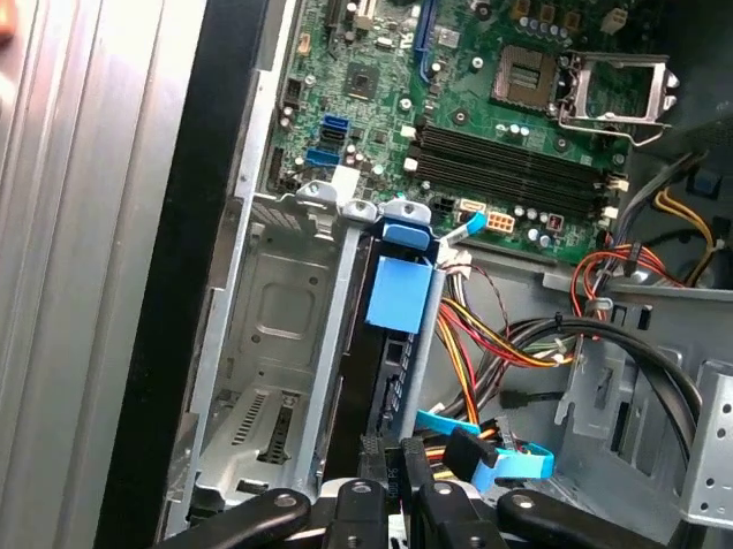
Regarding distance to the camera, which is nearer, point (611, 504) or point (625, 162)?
point (611, 504)

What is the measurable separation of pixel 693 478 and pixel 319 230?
22.3cm

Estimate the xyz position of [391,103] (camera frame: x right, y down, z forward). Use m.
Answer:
(0.017, -0.116, 0.309)

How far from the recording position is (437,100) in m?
0.312

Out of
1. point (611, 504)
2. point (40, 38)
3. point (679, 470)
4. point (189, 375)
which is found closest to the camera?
point (189, 375)

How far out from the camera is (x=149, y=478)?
14.8 centimetres

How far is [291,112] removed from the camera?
0.296 metres

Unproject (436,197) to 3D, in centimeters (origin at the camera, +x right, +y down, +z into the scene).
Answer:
(4.7, -5.2, 31.1)

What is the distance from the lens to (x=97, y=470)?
315mm

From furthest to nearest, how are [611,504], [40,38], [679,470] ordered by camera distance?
[40,38]
[611,504]
[679,470]

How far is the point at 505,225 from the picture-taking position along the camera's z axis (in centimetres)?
30.6

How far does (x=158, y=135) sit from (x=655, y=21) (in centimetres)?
35.7

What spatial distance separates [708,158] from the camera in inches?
12.51

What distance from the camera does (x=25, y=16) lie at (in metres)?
0.307

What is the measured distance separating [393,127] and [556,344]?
0.181m

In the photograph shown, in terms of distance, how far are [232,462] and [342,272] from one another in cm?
9.6

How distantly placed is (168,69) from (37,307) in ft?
0.617

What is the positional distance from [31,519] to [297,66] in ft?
1.188

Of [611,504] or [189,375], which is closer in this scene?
[189,375]

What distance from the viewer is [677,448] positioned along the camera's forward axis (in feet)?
0.736

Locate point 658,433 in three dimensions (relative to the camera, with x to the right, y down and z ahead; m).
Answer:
(0.191, 0.104, 0.294)

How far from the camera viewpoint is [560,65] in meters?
0.317

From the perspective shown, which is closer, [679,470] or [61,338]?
[679,470]
